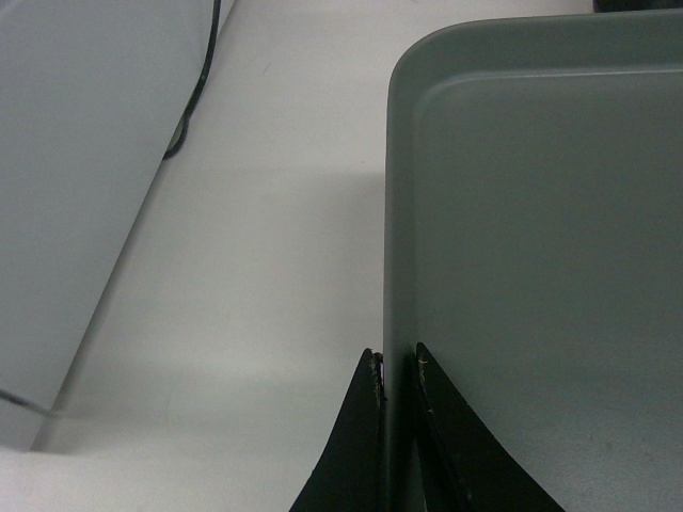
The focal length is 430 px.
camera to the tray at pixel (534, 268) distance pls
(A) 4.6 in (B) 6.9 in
(A) 4.6 in

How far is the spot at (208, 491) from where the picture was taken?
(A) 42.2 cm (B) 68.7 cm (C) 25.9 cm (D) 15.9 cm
(D) 15.9 cm

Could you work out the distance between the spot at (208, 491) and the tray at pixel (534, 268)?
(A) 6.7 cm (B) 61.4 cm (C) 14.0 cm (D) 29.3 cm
(C) 14.0 cm

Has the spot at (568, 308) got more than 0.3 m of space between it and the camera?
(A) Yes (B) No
(B) No

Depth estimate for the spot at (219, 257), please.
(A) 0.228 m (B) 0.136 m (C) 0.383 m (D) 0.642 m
(A) 0.228 m

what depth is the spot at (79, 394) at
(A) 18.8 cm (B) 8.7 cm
(A) 18.8 cm

